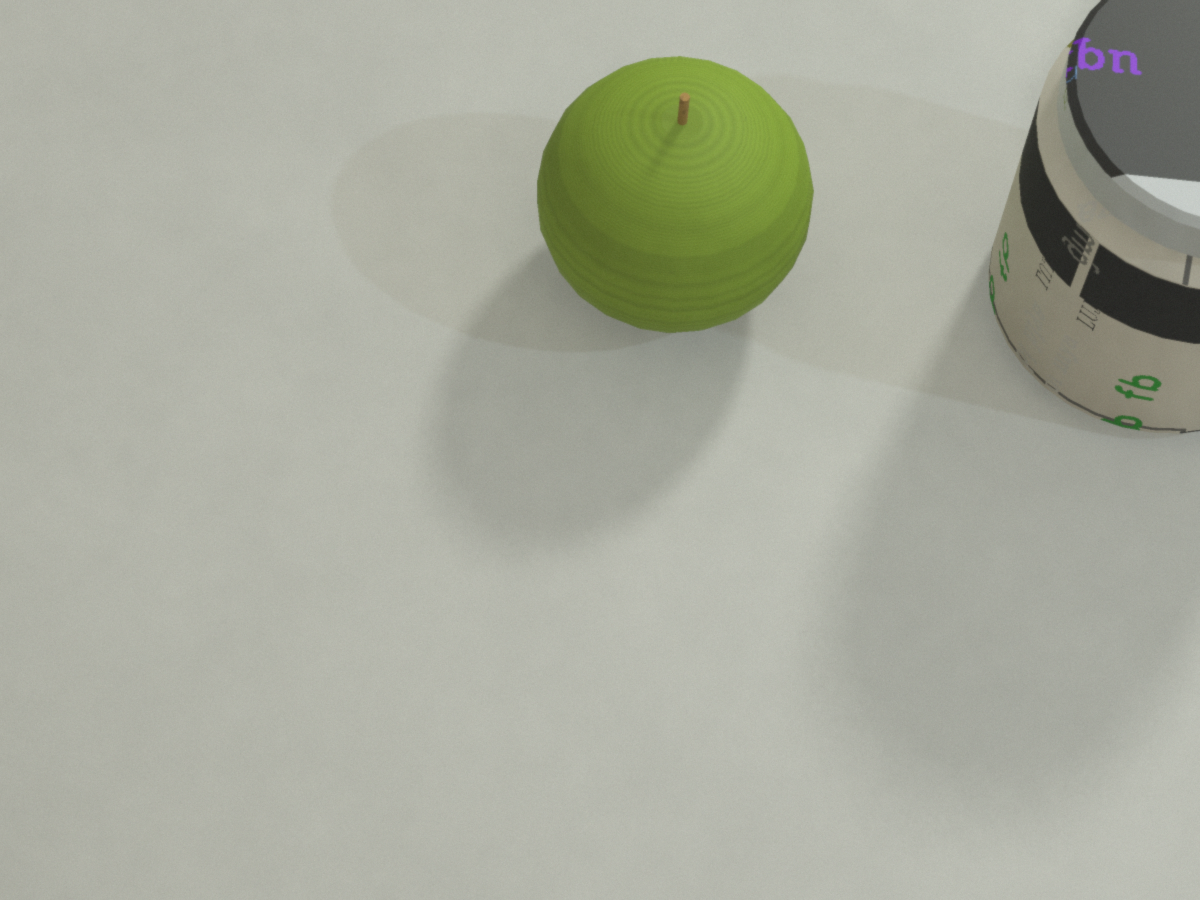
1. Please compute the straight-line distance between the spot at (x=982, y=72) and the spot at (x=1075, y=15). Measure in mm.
35 millimeters.
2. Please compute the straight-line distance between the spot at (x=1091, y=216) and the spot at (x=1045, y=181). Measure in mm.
17 millimeters.
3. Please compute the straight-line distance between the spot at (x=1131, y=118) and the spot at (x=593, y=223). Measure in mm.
133 millimeters.
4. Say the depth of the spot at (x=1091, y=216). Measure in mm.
590 millimeters.
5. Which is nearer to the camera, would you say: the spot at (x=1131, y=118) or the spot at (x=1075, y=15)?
The spot at (x=1131, y=118).
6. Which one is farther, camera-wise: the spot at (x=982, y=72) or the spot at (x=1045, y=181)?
The spot at (x=982, y=72).
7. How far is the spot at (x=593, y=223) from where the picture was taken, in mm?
617 millimeters.
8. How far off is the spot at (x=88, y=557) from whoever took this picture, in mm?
627 millimeters.
